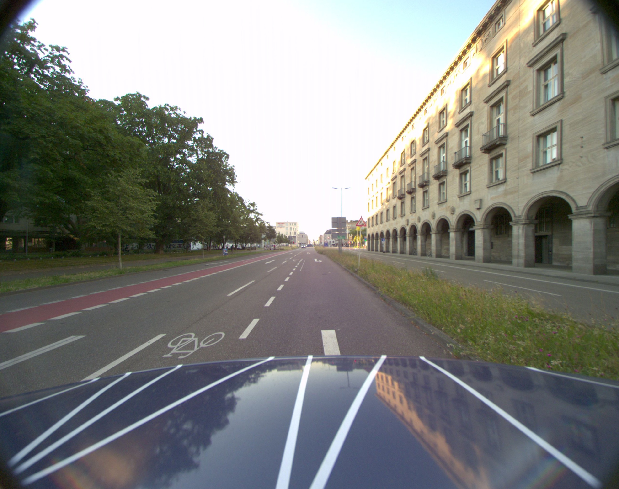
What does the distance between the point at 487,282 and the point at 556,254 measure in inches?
463

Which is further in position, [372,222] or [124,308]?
[372,222]

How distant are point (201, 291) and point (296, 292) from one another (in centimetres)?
363

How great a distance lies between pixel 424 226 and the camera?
29.2 m

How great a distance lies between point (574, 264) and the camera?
12152 millimetres

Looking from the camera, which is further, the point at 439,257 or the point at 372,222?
the point at 372,222

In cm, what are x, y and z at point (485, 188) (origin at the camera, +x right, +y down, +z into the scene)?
(1488, -495, 1849)

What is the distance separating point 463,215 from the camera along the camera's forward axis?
2132cm

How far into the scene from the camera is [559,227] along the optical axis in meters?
15.9

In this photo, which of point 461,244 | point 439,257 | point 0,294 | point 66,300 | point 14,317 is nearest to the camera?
point 14,317

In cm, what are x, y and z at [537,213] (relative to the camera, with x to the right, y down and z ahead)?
(1843, -269, 1767)

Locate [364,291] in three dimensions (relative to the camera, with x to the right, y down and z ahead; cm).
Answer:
(185, 154, 749)

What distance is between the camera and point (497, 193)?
1723cm

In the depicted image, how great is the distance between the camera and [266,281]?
1019 cm

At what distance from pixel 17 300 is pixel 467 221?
34004 mm

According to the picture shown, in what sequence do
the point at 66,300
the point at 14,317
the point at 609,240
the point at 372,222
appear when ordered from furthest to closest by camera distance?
the point at 372,222 > the point at 609,240 > the point at 66,300 > the point at 14,317

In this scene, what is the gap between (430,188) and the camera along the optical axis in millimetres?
27138

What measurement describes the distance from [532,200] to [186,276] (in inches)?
887

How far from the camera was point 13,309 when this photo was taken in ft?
21.0

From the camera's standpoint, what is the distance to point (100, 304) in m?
6.66

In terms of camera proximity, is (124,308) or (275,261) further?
(275,261)

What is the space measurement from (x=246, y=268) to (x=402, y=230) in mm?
29131

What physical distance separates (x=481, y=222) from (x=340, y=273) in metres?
15.3
